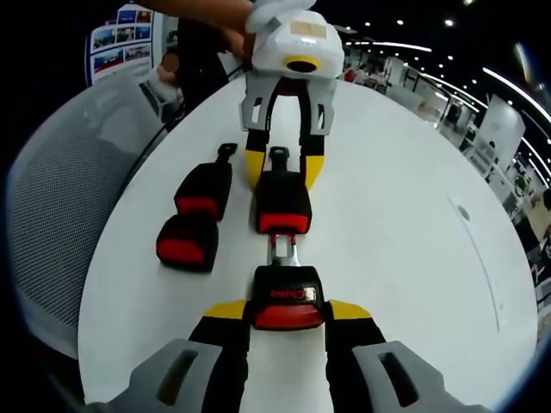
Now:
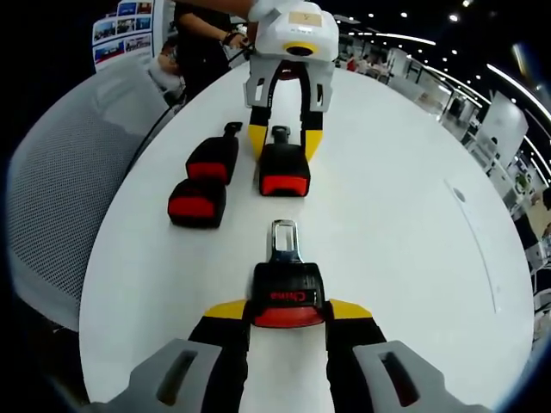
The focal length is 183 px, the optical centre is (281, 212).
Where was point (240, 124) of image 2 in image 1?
[235, 146]
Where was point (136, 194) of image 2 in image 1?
[126, 224]
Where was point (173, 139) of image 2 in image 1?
[165, 162]
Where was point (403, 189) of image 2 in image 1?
[409, 215]
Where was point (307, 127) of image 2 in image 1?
[308, 153]
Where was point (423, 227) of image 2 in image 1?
[429, 256]
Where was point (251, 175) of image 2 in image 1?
[248, 206]
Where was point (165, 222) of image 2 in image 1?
[156, 260]
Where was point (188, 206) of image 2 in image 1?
[176, 250]
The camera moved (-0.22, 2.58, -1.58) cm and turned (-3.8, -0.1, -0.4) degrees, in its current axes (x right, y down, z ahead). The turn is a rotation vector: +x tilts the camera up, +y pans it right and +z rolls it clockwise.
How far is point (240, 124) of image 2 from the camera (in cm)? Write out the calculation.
Same point in image 1: (235, 146)
Lens distortion: too large to triangulate
Depth by eye ≈ 27.7 cm
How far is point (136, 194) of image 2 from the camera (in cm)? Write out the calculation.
Same point in image 1: (126, 224)
Lens distortion: too large to triangulate
Depth by eye ≈ 17.9 cm
